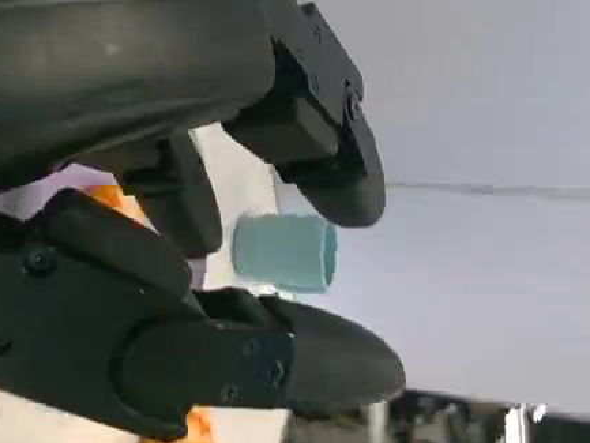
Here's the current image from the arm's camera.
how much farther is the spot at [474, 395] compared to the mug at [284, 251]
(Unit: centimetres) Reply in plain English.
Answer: From the viewpoint, the spot at [474, 395] is farther than the mug at [284, 251] by approximately 21.0 centimeters.
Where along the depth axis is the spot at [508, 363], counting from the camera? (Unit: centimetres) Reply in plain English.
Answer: Seen from the camera, the spot at [508, 363] lies at a depth of 69.3 centimeters.
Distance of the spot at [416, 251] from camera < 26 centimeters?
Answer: nope
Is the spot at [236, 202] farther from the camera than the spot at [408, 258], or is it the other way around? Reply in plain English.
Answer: Of the spot at [236, 202] and the spot at [408, 258], the camera is farther from the spot at [408, 258].
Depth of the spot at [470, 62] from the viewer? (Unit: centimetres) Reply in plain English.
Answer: The spot at [470, 62] is at a depth of 49.7 centimeters.
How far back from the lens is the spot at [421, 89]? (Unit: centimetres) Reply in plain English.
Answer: Measured from the camera, the spot at [421, 89] is 52.7 centimeters away.
